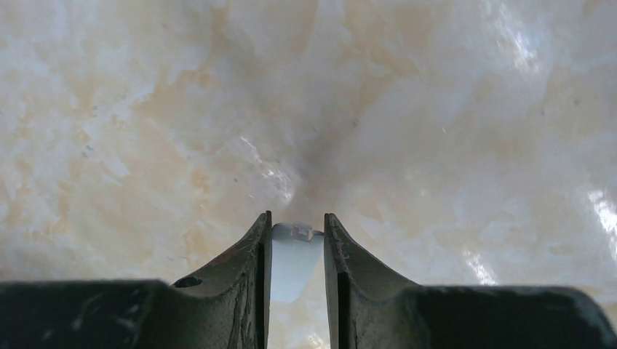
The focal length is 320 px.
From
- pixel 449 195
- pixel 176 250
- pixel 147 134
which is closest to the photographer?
pixel 449 195

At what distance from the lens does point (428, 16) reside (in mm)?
129

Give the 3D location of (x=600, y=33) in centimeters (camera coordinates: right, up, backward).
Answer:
(11.2, 5.5, -12.0)

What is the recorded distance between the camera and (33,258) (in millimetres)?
250

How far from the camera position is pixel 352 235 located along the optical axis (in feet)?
0.592

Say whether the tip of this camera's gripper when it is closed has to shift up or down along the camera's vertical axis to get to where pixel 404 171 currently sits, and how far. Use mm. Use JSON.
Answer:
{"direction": "up", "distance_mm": 23}

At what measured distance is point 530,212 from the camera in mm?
154

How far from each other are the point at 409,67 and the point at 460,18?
0.087 feet

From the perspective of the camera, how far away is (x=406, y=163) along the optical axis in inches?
6.16

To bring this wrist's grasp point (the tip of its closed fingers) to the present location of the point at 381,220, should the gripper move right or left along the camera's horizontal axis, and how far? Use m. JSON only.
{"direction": "right", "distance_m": 0.044}

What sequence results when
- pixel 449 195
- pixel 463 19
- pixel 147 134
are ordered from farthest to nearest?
pixel 147 134 → pixel 449 195 → pixel 463 19

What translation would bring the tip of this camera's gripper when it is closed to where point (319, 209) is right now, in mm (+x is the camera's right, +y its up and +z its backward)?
(10, 2, -29)

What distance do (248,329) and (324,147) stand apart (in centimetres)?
10.5

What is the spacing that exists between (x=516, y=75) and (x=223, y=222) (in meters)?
0.170

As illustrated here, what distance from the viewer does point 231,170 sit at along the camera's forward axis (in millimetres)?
179

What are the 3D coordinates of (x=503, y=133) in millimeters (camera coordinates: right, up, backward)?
(89, 20, -142)

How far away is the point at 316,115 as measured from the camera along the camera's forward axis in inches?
6.13

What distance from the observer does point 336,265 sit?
0.299ft

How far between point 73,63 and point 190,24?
7.6 cm

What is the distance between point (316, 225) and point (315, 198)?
0.058 feet

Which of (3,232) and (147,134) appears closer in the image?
(147,134)

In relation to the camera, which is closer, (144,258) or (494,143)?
(494,143)

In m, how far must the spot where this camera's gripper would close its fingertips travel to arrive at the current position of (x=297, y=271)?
0.029

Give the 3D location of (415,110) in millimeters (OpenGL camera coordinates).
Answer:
(50, 31, -145)

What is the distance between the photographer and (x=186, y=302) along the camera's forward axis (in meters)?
0.042

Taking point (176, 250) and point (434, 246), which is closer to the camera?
point (434, 246)
